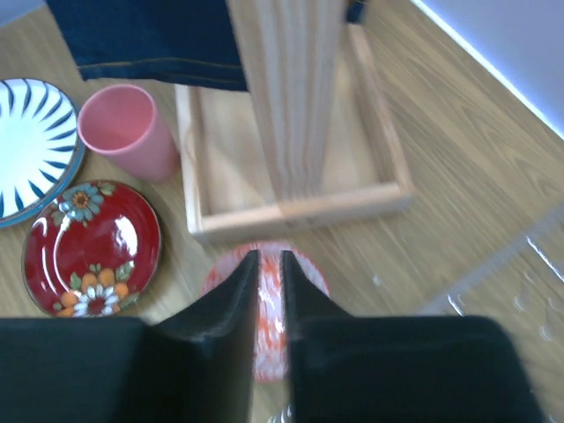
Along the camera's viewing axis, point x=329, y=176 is 413 millimeters out.
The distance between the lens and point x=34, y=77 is 493 millimeters.
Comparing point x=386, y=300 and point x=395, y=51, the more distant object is point x=395, y=51.
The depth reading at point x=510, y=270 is 375 millimeters.
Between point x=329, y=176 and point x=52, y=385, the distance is 394 millimeters.
